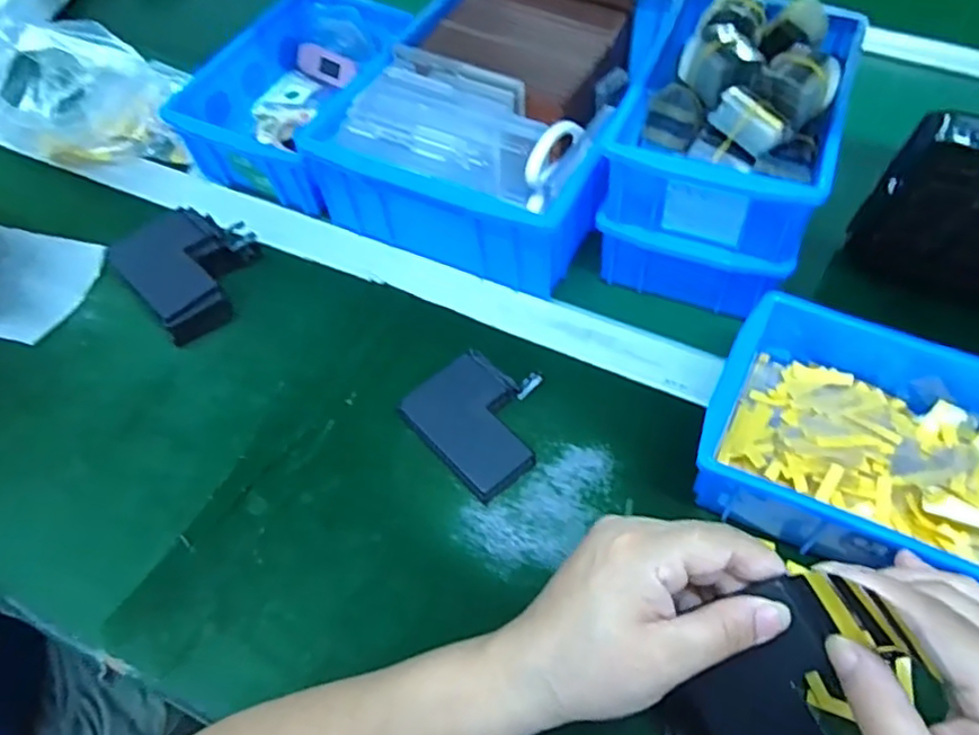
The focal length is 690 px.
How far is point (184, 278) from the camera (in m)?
0.476
